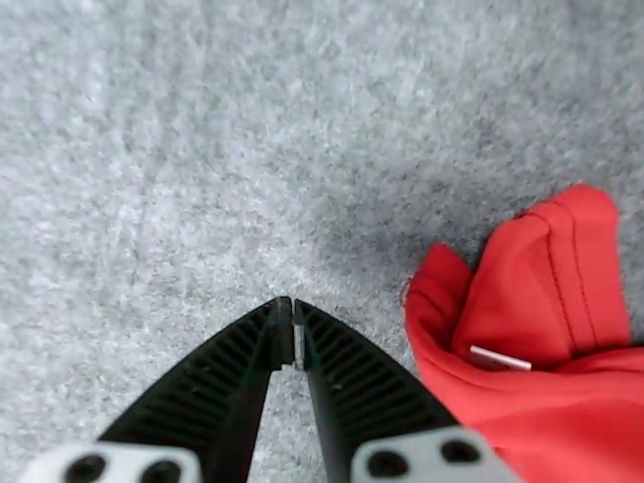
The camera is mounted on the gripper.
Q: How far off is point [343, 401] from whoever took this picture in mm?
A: 90
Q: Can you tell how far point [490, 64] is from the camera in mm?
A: 115
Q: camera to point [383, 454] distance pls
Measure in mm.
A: 75
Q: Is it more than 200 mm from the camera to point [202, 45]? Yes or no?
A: no
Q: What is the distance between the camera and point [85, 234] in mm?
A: 134
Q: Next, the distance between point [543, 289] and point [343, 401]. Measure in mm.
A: 76
